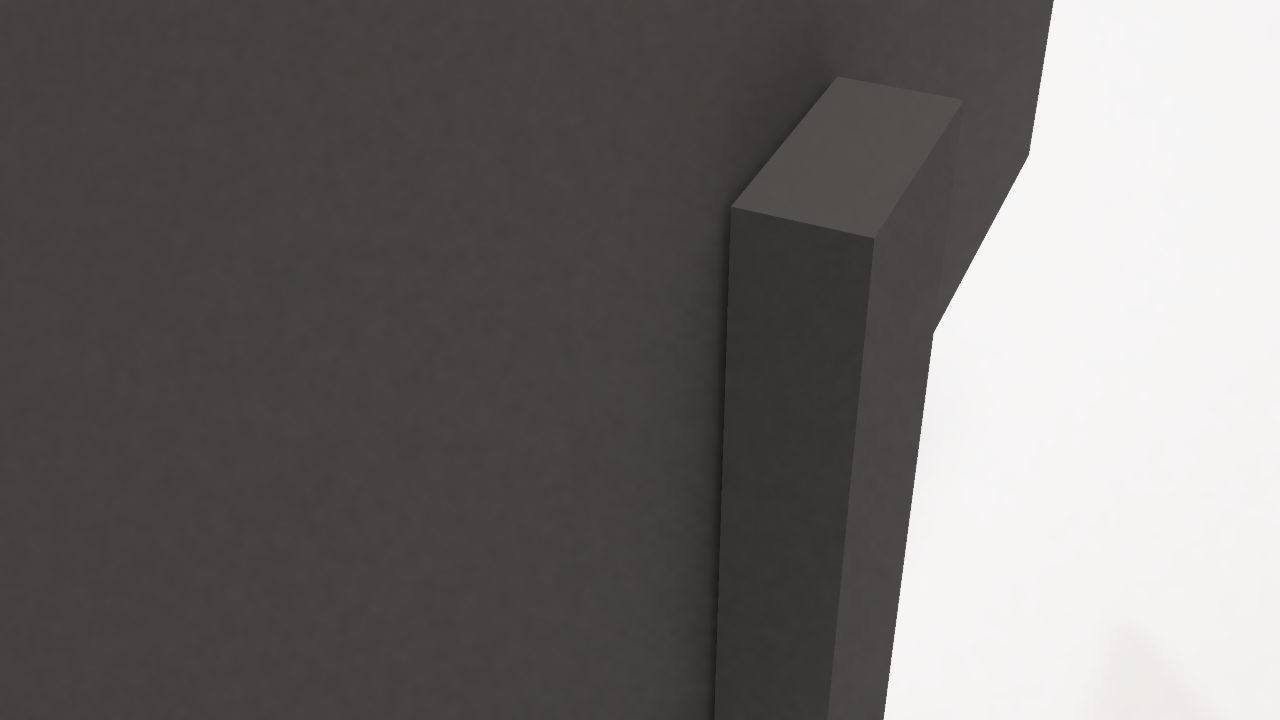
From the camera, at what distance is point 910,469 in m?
0.332

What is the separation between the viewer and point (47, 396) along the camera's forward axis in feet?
0.386

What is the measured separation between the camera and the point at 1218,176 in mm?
834

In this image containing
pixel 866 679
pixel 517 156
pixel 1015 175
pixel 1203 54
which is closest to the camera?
pixel 517 156

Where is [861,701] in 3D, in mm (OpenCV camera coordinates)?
(51, 78, 348)

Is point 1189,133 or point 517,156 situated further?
point 1189,133

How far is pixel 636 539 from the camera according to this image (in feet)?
0.841

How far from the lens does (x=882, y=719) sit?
1.265 ft

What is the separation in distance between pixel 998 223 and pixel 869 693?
483 millimetres

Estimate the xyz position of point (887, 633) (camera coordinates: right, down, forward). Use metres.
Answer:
(0.058, 0.065, 0.359)

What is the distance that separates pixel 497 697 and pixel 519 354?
0.176 feet

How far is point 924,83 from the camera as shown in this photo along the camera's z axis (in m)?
0.373

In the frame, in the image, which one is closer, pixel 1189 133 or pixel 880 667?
pixel 880 667

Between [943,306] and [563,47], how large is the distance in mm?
309

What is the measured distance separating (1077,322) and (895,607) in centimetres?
39.6

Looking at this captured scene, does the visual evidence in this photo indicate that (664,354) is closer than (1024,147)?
Yes

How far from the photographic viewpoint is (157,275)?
4.97 inches

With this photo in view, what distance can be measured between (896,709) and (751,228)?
1.039 feet

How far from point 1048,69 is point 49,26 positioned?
0.902 m

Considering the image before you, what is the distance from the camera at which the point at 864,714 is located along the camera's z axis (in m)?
0.357

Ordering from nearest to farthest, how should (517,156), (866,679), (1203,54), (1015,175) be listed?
(517,156) < (866,679) < (1015,175) < (1203,54)

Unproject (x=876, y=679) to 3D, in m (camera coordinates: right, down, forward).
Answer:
(0.056, 0.076, 0.361)

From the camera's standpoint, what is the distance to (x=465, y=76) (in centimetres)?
16.5
